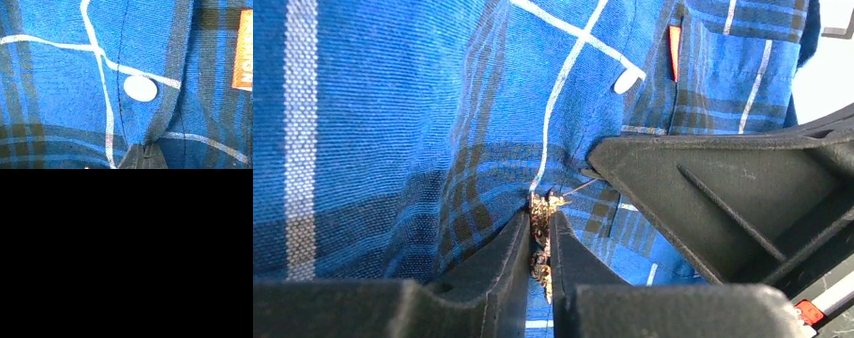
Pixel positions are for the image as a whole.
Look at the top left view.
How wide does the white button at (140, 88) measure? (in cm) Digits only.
1.3

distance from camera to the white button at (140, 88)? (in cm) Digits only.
13.2

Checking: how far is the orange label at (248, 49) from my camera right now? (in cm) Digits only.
11.2

